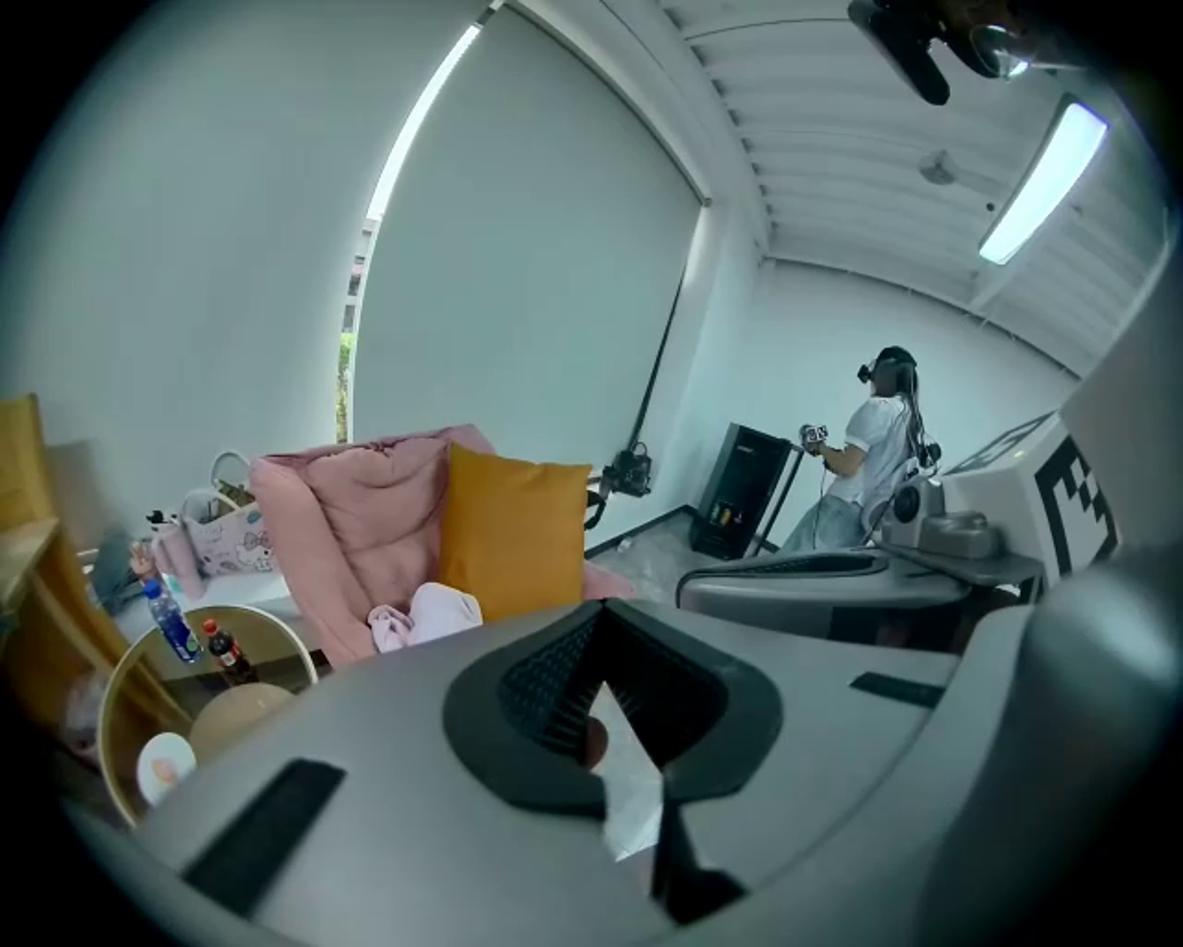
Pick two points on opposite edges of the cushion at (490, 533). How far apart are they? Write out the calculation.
Physical span ≈ 34.7 cm
Opposite edges: (441, 529), (583, 543)
Span in pixels = √((583 − 441)² + (543 − 529)²) = 143 px
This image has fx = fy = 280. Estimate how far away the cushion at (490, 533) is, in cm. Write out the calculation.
Distance = focal length × physical span ÷ span in pixels = 280 × 34.7 ÷ 143 = 67.9 cm
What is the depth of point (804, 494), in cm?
211.1
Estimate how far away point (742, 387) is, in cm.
230.0
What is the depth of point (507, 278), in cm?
84.8
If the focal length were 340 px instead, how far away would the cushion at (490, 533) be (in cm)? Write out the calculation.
Distance = focal length × physical span ÷ span in pixels = 340 × 34.7 ÷ 143 = 82.5 cm
